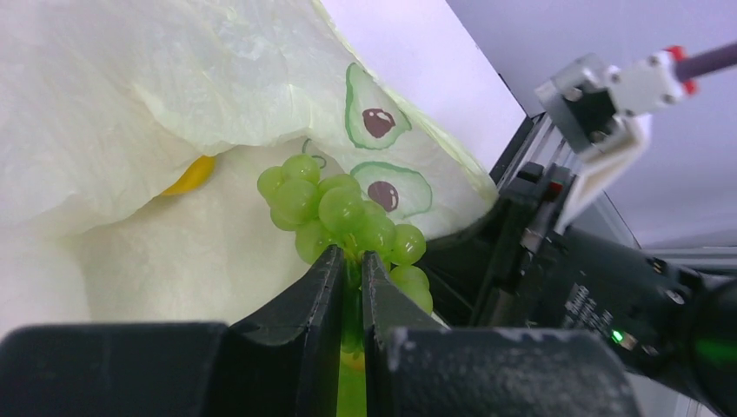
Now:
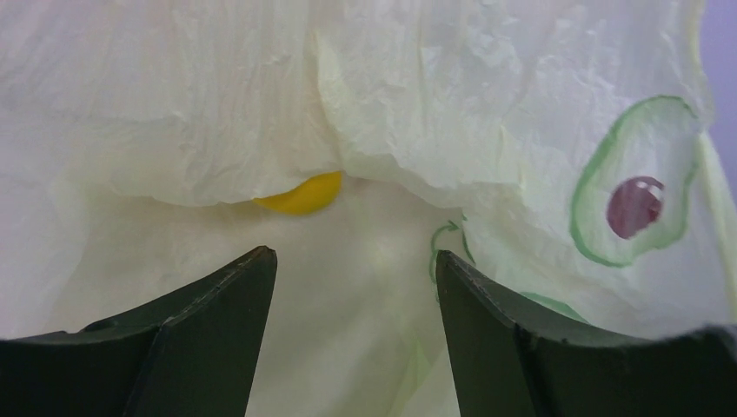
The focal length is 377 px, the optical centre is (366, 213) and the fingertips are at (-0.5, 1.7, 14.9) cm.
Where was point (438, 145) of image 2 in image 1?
[248, 122]
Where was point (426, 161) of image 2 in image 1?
[245, 134]
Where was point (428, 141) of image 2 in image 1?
[240, 122]
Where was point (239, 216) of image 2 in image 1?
[163, 205]
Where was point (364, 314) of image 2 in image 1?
[276, 235]
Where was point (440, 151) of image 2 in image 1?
[250, 125]
